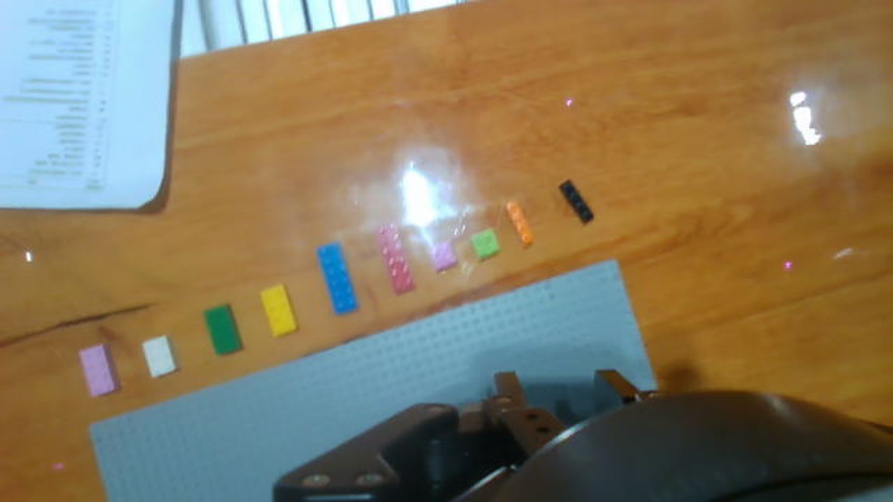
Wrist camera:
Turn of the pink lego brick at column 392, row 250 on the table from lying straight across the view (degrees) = 71
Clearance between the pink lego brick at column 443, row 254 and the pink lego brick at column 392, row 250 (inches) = 0.7
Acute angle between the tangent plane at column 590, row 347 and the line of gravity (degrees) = 89
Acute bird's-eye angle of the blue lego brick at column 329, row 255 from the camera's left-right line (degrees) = 72
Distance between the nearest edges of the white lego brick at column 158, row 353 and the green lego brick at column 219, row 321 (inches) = 1.1
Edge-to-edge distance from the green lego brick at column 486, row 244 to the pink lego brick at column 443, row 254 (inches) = 0.6
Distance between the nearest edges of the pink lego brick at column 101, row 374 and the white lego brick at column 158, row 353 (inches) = 0.9
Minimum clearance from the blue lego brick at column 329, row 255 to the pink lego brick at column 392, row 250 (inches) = 1.0
